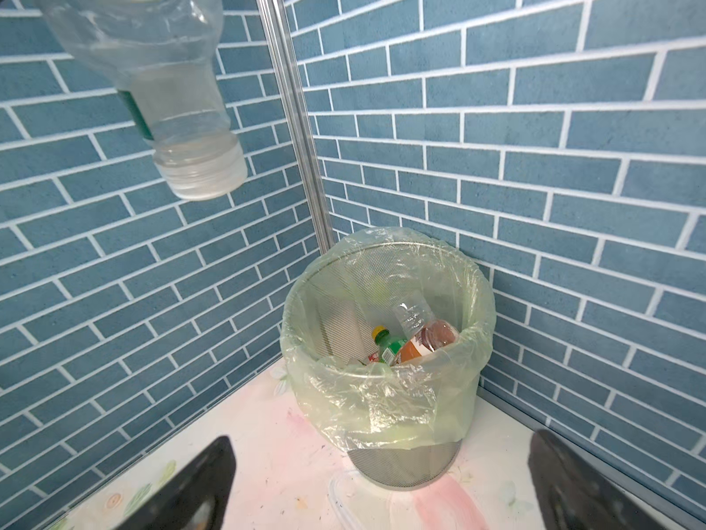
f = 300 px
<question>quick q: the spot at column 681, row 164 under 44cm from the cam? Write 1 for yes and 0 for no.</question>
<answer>1</answer>
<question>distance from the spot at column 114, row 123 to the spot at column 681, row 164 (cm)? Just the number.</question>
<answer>70.3</answer>
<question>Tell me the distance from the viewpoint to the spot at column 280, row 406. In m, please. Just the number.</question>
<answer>0.620</answer>
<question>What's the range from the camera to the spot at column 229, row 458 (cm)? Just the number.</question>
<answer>9.1</answer>
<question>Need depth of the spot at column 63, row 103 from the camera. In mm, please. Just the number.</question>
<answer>451</answer>
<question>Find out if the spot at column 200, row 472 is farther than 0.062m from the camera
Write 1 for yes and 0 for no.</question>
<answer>1</answer>
